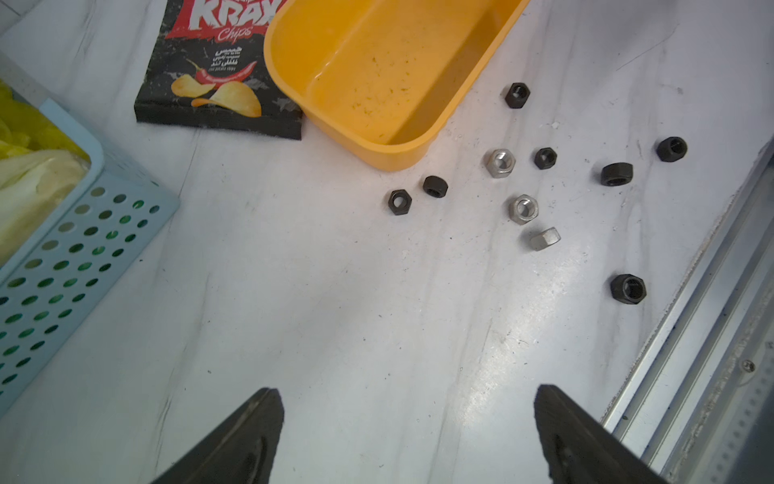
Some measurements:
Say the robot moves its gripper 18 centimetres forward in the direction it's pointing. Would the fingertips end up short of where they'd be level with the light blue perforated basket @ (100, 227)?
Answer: nope
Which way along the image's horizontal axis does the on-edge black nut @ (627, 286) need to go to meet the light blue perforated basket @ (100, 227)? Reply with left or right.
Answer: left
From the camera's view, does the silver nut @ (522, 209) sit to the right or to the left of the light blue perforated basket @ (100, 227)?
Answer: right
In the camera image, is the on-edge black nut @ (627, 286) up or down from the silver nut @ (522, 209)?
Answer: down
